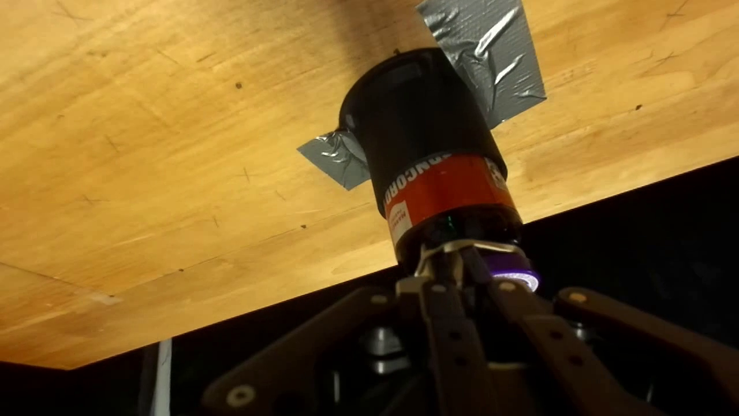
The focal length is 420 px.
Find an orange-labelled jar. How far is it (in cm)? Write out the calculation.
Position in the image: (452, 181)
Endpoints: (388, 222), (508, 191)
Size in the image = sqrt((508 - 388)**2 + (222 - 191)**2) = 124 px
Physical size ~ 6.6 cm
Distance from the camera = focal length * physical size / size in the image = 420 * 6.6 / 124 = 22.4 cm
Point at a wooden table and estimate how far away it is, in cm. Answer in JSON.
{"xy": [174, 145], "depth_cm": 27.5}
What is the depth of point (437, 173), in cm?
22.2
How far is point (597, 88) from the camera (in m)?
0.308
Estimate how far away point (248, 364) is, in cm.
9.4
